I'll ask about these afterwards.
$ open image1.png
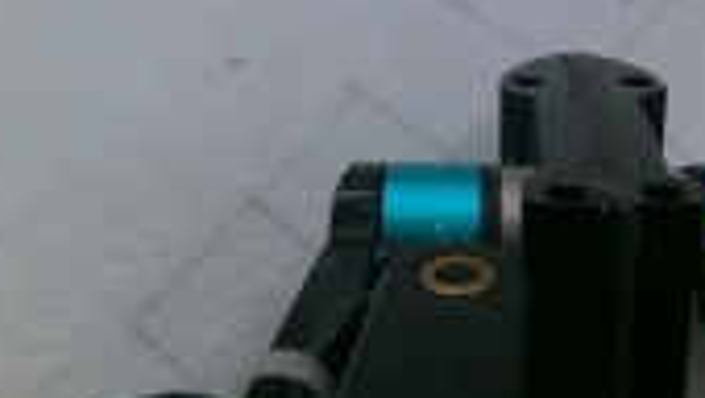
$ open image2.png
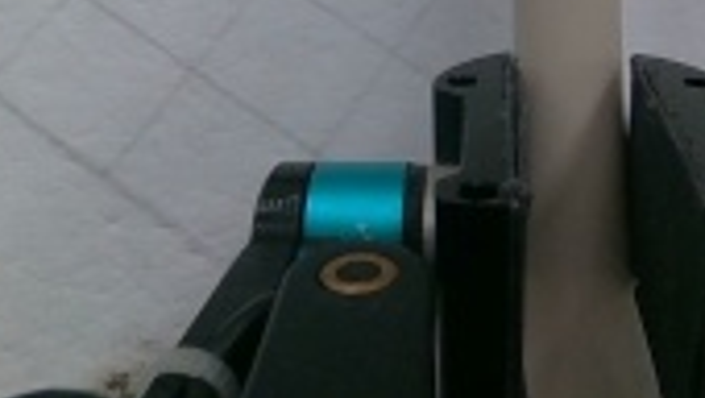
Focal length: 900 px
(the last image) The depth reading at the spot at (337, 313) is 2.6 inches.
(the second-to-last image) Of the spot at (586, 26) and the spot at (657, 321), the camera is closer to the spot at (657, 321).
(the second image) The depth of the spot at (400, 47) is 5.3 inches.
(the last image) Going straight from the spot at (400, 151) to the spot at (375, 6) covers 0.9 inches.
